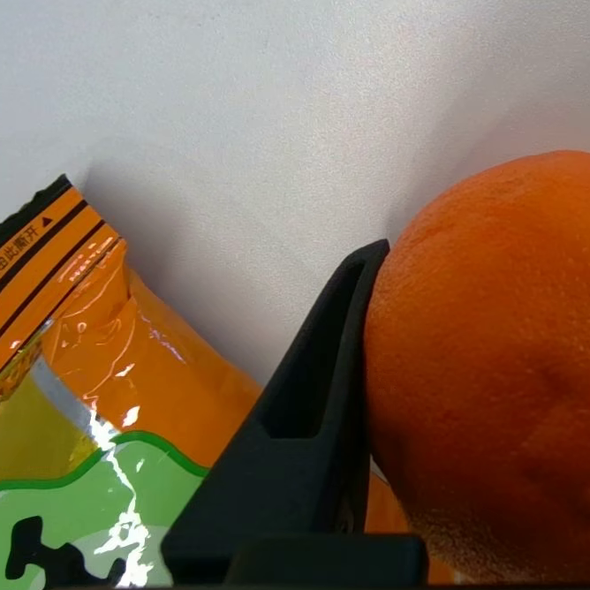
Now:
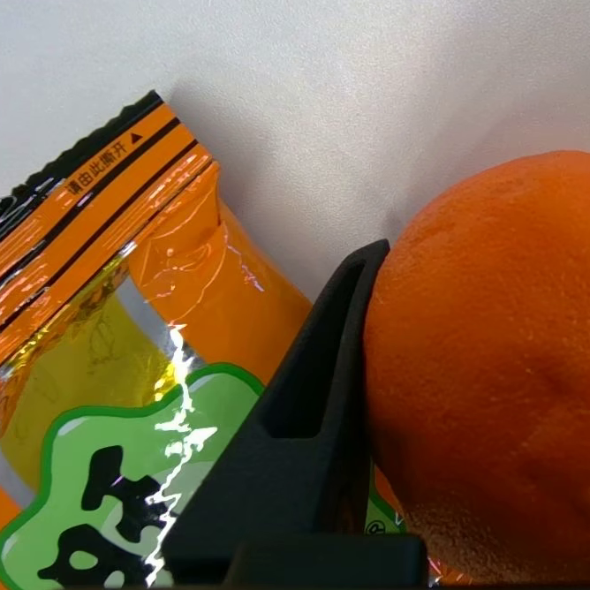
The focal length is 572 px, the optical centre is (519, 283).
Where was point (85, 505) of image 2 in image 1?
[9, 574]
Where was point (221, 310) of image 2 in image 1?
[133, 381]
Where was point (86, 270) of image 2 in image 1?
[7, 350]
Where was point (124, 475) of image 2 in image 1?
[44, 544]
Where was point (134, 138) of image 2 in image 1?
[45, 221]
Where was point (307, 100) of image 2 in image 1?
[216, 171]
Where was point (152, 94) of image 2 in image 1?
[62, 178]
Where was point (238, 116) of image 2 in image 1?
[153, 190]
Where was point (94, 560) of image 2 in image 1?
out of view
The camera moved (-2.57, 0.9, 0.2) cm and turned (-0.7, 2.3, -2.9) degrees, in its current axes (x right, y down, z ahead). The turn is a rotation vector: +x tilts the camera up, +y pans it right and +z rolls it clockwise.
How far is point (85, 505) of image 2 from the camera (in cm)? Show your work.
Same point in image 1: (9, 574)
Lens distortion: too large to triangulate
Estimated depth: about 10.5 cm
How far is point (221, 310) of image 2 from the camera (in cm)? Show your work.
Same point in image 1: (133, 381)
Lens distortion: small
Without the rotation = (133, 381) rotated by (0.7, -2.3, 2.9) degrees = (95, 356)
Disparity in x = 95 - 221 = -126 px
Pixels from centre = 95 - 519 = -424 px
Depth = (focal length * move right - pixels from centre * move ahead) / disparity = (572 * (-2.57) - (-424) * 0.2) / (-126) = (-1470.04 - (-84.8)) / (-126) = -1385.24 / (-126) = 11.0 cm
